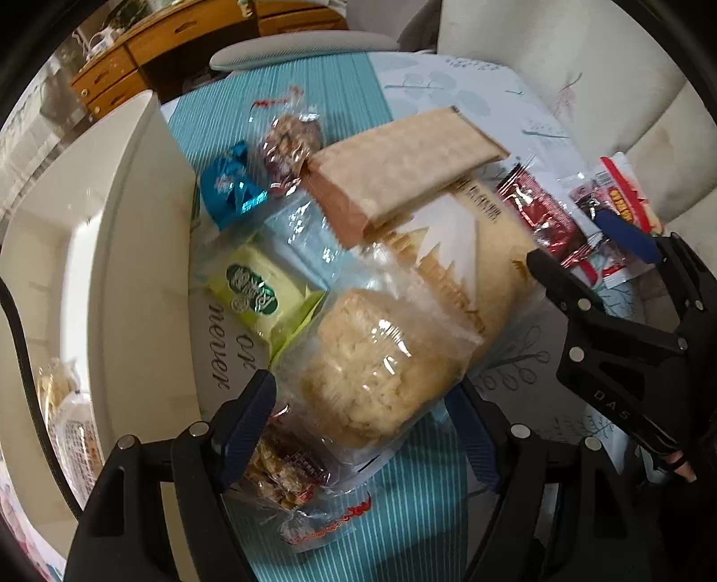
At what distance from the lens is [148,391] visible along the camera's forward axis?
9.4 cm

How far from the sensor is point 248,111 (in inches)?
7.65

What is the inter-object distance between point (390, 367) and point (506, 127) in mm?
245

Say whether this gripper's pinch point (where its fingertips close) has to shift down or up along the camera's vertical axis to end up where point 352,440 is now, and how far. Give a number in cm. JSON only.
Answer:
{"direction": "down", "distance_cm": 2.2}

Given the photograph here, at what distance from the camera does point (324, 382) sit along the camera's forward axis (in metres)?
0.108

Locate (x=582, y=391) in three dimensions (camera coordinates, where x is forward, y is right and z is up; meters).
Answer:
(0.077, 0.087, -0.034)

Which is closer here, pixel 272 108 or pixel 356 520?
pixel 356 520

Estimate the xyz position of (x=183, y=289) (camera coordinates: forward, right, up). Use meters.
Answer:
(0.147, -0.107, 0.009)

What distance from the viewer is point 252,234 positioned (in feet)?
0.514

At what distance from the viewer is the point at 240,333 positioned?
152 millimetres

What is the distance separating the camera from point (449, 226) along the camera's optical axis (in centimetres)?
13.3

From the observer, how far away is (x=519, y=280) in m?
0.133

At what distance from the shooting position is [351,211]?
4.73 inches

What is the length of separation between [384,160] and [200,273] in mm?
132

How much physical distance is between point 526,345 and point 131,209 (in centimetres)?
23.4

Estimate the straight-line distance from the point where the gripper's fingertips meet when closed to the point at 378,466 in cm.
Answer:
5.8

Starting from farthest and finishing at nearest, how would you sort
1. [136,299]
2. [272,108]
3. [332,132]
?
[332,132] > [272,108] > [136,299]

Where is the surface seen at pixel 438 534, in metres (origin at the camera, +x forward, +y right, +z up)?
(0.123, 0.051, -0.146)

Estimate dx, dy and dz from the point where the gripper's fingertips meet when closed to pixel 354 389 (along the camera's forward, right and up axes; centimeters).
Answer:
(-2.8, -0.1, 0.2)

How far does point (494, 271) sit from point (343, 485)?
0.143 metres

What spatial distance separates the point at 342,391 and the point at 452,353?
44mm

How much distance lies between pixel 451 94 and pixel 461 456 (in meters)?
0.302

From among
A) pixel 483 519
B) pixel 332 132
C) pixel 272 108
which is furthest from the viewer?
pixel 332 132

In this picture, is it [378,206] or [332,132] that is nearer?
[378,206]

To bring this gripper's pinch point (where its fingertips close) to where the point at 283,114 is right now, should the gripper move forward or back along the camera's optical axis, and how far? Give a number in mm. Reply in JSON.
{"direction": "forward", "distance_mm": 22}

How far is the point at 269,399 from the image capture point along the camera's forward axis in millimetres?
103

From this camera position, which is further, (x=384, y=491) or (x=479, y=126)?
(x=479, y=126)
